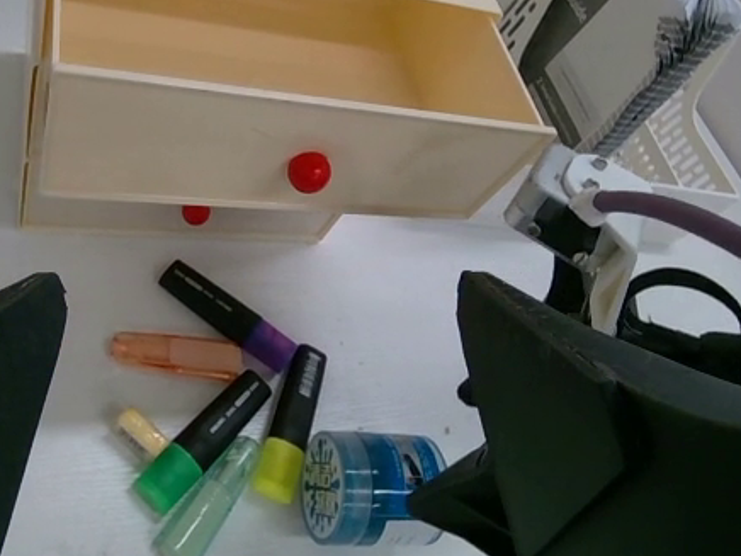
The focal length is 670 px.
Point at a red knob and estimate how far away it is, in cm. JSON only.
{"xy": [308, 169], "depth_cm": 28.6}
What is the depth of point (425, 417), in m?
0.480
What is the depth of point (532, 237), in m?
0.254
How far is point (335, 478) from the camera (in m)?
0.375
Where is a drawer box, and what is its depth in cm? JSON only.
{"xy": [255, 4], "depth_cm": 38.9}
